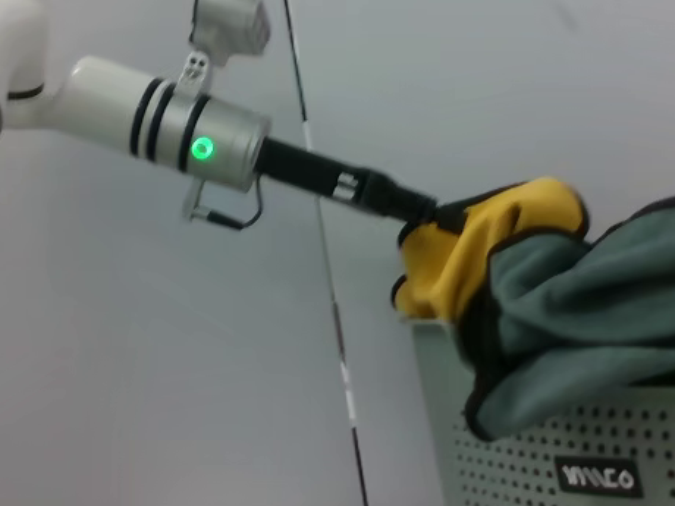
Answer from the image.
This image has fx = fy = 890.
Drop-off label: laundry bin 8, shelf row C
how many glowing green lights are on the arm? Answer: There is one glowing green light on the arm.
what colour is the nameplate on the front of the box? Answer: Black with pale lettering
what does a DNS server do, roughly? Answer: Turns domain names into IP addresses
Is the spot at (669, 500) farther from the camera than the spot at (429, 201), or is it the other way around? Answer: I'd go with the spot at (429, 201).
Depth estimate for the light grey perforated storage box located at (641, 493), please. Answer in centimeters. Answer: About 47.5 centimeters from the camera.
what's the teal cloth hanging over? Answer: It's draped over the edge of the grey perforated box.
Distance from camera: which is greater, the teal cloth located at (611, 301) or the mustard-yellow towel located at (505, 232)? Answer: That would be the mustard-yellow towel.
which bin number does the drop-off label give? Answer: The label gives laundry bin 8.
